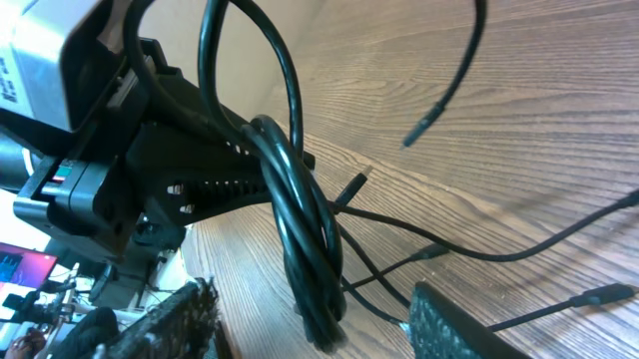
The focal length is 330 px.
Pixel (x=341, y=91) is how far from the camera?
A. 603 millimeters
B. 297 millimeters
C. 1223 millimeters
A.
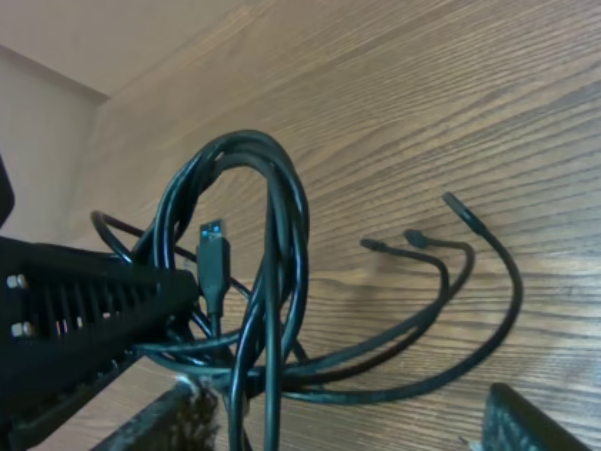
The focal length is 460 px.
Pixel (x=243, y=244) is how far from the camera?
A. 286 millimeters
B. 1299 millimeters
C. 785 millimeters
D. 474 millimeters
D.
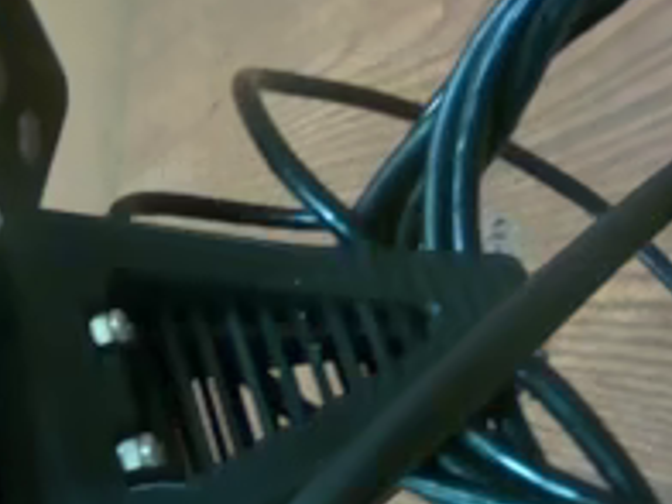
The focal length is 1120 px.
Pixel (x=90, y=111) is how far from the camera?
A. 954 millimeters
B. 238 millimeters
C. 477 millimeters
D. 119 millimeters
A.
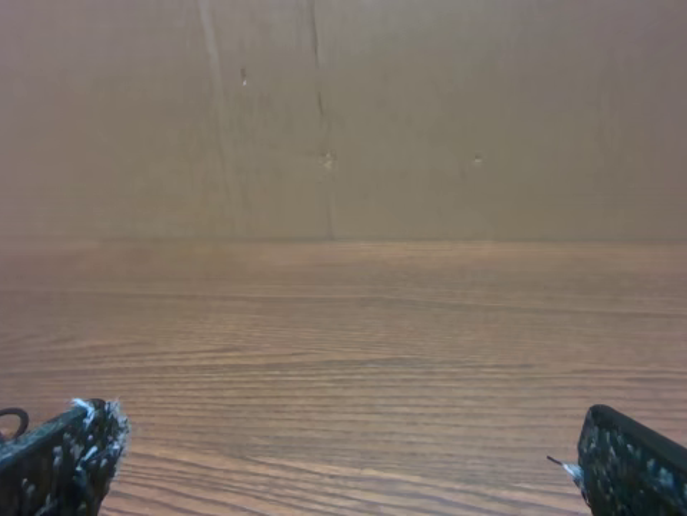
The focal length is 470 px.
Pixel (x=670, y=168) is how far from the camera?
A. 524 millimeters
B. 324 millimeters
A.
